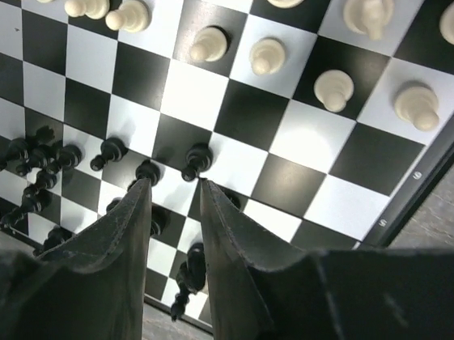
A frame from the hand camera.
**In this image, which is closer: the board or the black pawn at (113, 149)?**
The board

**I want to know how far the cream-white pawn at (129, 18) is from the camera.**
About 16.7 centimeters

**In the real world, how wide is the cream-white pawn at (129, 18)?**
About 1.5 centimeters

